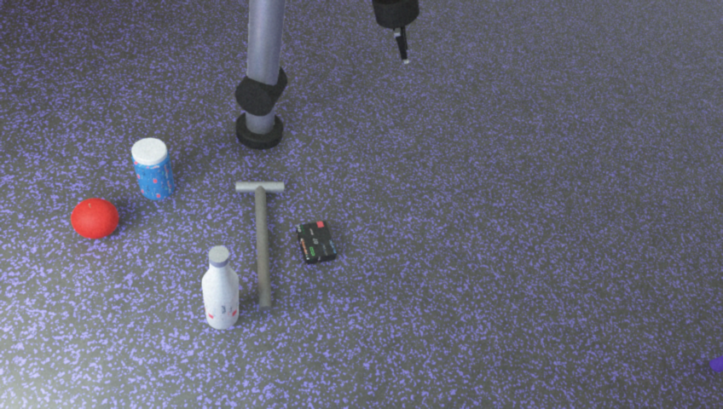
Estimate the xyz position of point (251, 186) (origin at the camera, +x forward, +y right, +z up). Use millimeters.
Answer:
(1043, -254, 42)

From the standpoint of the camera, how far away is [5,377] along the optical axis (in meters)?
0.735

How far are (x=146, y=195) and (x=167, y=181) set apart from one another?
0.201 feet

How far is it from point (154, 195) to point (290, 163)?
0.327 m

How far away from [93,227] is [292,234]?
1.284ft

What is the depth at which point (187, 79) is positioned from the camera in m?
1.245

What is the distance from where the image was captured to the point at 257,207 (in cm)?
101.3

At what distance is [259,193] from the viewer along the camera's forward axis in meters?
1.034

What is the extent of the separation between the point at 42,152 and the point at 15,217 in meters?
0.179

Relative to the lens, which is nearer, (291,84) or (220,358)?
(220,358)

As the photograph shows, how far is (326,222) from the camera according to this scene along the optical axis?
1022 mm

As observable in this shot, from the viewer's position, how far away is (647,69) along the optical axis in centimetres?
187.0

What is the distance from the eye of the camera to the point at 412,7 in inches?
31.40

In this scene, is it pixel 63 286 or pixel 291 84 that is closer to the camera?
pixel 63 286

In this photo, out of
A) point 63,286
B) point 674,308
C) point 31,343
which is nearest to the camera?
point 31,343

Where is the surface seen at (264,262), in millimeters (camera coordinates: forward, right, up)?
(933, -201, -119)

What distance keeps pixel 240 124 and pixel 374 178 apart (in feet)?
1.203

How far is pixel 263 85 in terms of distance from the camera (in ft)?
3.305

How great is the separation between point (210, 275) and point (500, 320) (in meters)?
0.631

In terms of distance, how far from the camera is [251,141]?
3.672 ft

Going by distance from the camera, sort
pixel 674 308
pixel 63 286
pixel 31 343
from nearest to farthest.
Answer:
pixel 31 343
pixel 63 286
pixel 674 308

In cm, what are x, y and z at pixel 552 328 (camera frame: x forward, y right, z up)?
(101.7, 43.2, -28.0)

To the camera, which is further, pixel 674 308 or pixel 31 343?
pixel 674 308
